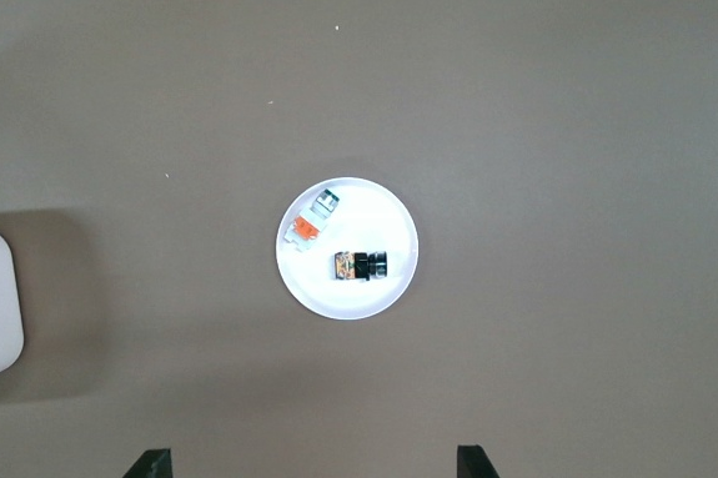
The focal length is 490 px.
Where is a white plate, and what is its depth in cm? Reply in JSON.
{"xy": [370, 221], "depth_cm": 63.6}
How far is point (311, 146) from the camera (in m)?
0.63
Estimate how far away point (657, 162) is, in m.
0.63
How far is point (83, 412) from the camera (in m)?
0.66
